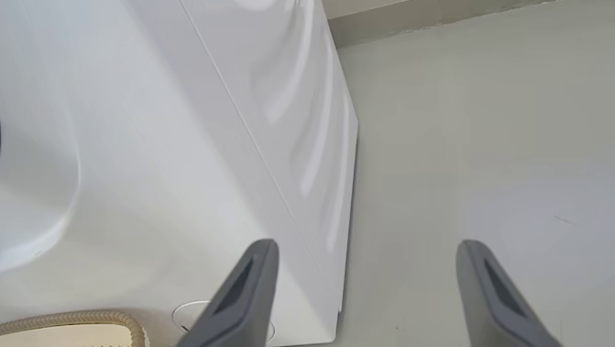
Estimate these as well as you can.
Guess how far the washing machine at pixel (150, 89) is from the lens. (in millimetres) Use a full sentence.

The range from the camera to the washing machine at pixel (150, 89) is 271 millimetres.

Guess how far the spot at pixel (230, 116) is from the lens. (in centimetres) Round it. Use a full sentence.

The spot at pixel (230, 116) lies at roughly 32 centimetres from the camera.

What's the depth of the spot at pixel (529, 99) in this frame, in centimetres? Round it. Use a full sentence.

The spot at pixel (529, 99) lies at roughly 65 centimetres from the camera.

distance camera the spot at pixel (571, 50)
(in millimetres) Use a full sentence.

Seen from the camera, the spot at pixel (571, 50) lies at a depth of 705 millimetres.

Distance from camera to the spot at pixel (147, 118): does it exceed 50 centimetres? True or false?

False

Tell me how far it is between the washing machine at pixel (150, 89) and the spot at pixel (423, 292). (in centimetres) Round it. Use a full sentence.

The 3D distance between the washing machine at pixel (150, 89) and the spot at pixel (423, 292) comes to 35 centimetres.

